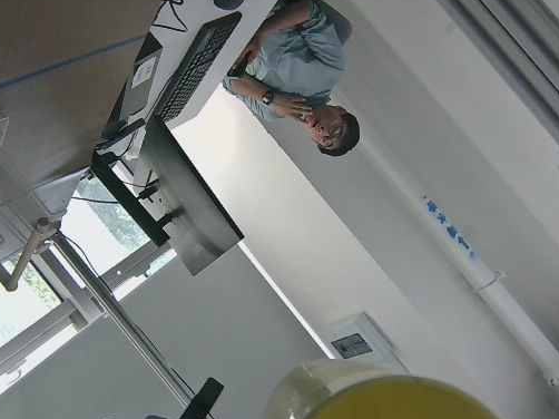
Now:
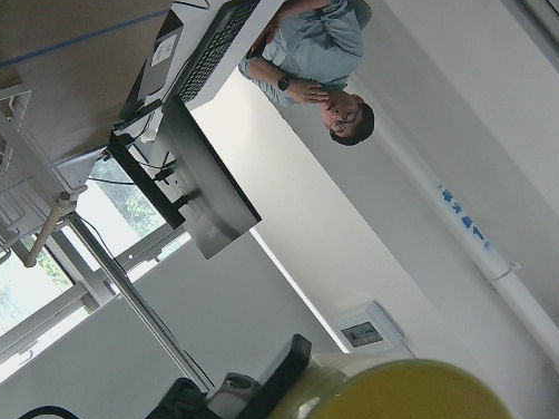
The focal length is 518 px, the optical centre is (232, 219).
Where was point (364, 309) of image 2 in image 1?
[353, 320]
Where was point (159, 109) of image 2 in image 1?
[142, 128]
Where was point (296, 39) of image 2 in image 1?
[278, 54]
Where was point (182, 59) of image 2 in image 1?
[163, 79]
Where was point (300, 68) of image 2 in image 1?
[282, 82]
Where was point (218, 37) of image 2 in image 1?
[199, 57]
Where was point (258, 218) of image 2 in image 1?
[241, 236]
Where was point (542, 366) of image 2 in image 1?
[530, 373]
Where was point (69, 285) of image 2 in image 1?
[57, 303]
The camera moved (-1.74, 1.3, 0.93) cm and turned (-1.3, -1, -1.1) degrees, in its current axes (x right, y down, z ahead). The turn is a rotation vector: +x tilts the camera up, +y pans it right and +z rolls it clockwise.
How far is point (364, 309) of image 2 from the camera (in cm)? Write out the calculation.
Same point in image 1: (353, 320)
Lens distortion: small
With the camera's turn undone = (353, 320) rotated by (1.3, 1, 1.1) degrees = (360, 311)
Shift in x = 360 - 364 = -4 px, too small to triangulate
Depth by eye ≈ 262.5 cm
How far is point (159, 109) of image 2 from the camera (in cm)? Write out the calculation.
Same point in image 1: (142, 128)
Lens distortion: small
With the camera's turn undone = (142, 128) rotated by (1.3, 1, 1.1) degrees = (153, 114)
Shift in x = 153 - 159 = -6 px, too small to triangulate
Depth by eye ≈ 152.9 cm
